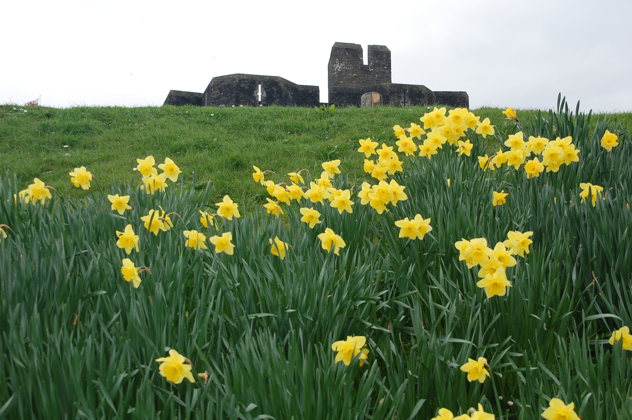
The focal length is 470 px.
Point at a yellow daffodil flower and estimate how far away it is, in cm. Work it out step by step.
Position in the image: (175, 368)
Opposite edges: (158, 357), (194, 381)
Size in pixels = √((194 − 158)² + (381 − 357)²) = 43 px
Real size ≈ 8.5 cm
Depth = focal length × real size ÷ size in pixels = 470 × 8.5 ÷ 43 = 92.9 cm
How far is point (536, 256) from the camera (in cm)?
105.0
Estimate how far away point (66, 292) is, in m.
1.018
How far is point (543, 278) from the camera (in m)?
1.023
